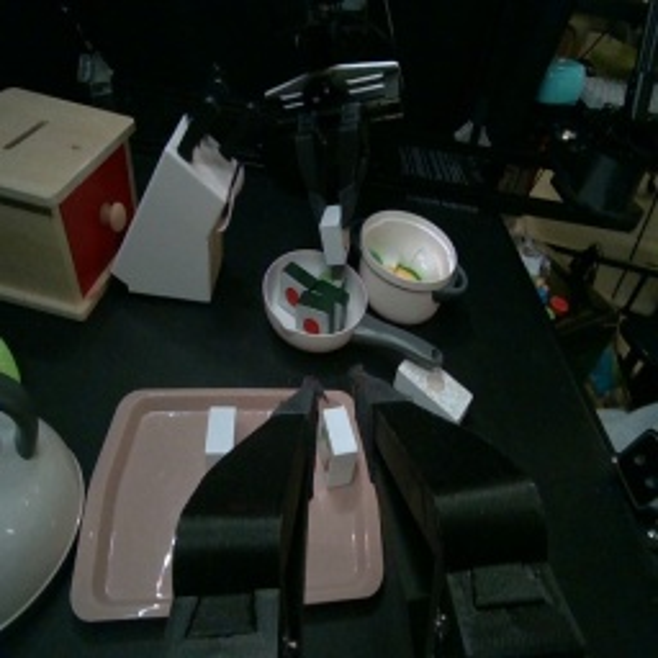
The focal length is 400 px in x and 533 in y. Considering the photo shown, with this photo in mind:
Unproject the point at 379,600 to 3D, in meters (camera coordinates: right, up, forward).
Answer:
(0.040, -0.164, 0.327)

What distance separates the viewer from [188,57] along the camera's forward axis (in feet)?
2.565

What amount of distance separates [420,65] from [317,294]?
498 millimetres

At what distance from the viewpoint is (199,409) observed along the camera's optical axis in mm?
407

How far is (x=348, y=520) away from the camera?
1.190 feet

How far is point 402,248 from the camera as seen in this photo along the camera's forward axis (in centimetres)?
58.8

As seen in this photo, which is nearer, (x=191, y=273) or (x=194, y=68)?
(x=191, y=273)

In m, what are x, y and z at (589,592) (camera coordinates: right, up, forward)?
(0.234, -0.176, 0.359)

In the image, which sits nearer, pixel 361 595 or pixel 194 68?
pixel 361 595

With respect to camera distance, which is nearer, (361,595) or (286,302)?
(361,595)

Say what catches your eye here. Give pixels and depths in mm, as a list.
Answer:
- pink tray (155,505): 346 mm

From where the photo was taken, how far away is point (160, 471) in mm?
364

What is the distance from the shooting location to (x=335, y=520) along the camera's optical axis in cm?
36.2

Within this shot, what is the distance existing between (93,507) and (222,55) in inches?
26.75

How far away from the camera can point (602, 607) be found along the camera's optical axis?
1.158 feet

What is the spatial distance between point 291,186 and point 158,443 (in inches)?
17.00

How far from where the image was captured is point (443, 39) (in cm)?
76.3
